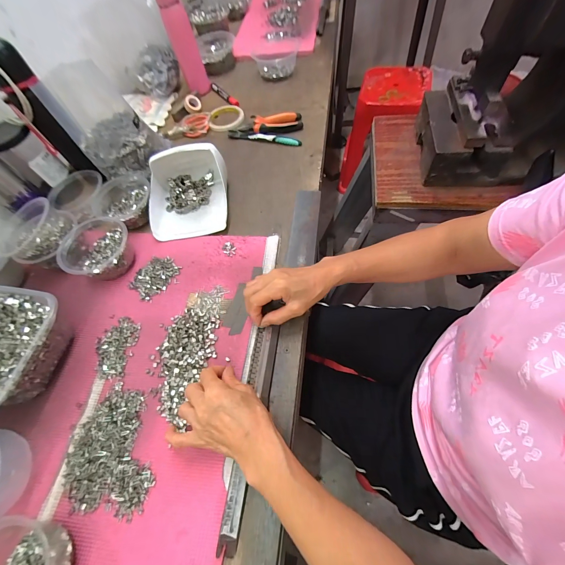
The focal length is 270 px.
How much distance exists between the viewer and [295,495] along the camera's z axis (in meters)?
0.260

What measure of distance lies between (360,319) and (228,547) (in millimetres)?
431

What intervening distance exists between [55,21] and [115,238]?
2.161 ft

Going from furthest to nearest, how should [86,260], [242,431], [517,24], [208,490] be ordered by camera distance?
[86,260] > [517,24] > [208,490] > [242,431]

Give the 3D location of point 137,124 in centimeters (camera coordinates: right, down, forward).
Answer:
(-27.5, -29.9, 51.5)

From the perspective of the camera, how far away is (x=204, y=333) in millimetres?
416

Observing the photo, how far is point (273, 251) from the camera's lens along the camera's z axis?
476mm

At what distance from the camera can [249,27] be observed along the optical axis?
89.1 centimetres

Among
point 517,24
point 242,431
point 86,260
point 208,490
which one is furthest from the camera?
point 86,260

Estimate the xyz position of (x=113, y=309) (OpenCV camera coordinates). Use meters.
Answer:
(-0.290, 0.046, 0.464)

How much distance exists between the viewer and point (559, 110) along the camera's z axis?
44.7 centimetres

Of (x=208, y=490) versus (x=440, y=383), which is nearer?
(x=208, y=490)

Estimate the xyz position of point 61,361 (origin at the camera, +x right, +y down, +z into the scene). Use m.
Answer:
(-0.345, 0.124, 0.424)

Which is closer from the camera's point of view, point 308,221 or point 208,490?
point 208,490

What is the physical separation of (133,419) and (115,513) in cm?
10.0

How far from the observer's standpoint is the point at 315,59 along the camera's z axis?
79.5 cm

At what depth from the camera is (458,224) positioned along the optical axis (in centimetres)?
38.4

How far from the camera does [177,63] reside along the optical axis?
0.745 metres

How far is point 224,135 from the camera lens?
666 mm

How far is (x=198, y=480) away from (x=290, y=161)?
59.3 cm

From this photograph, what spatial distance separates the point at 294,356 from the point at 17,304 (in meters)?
0.431

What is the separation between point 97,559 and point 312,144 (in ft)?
2.445

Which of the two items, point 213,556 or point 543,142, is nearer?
point 213,556
